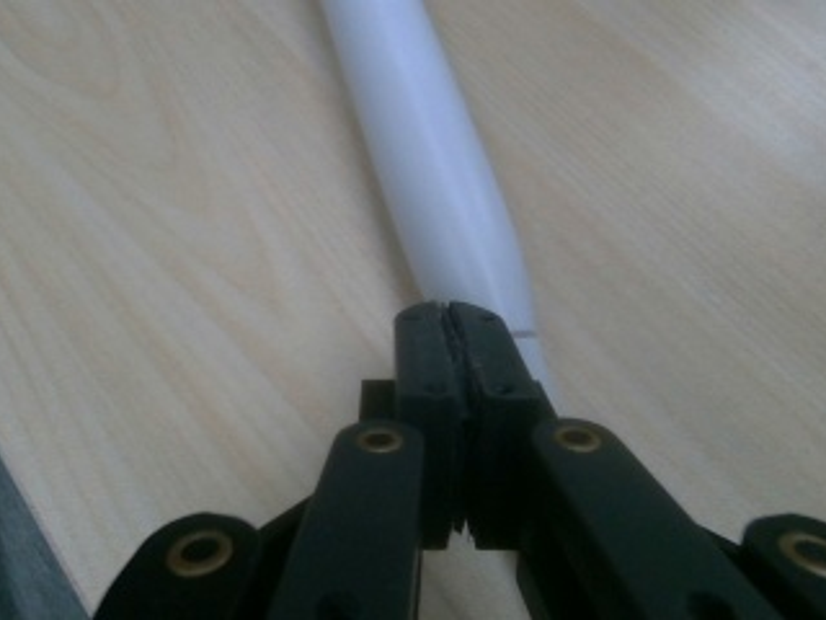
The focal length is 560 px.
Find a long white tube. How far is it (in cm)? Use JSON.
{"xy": [442, 197], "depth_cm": 11.0}
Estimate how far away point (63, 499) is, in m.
0.113
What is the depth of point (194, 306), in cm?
13.0
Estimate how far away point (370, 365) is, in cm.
12.7
